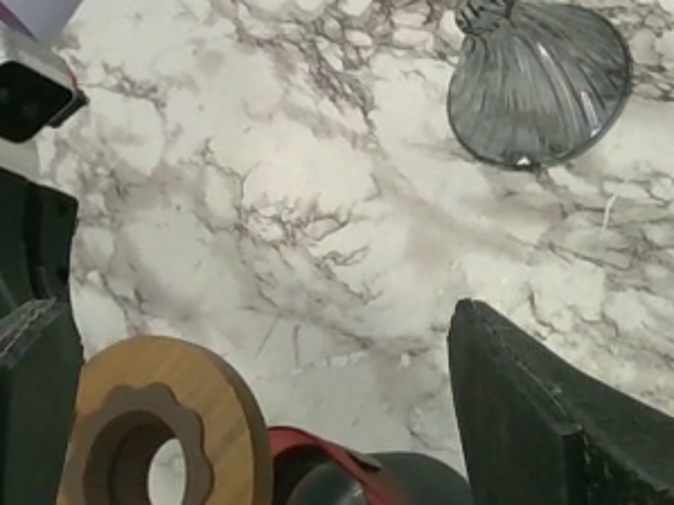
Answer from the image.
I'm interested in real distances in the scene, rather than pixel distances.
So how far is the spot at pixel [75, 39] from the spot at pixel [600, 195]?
50.5 centimetres

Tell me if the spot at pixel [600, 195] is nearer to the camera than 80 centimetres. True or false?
true

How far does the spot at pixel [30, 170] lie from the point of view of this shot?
41.0 centimetres

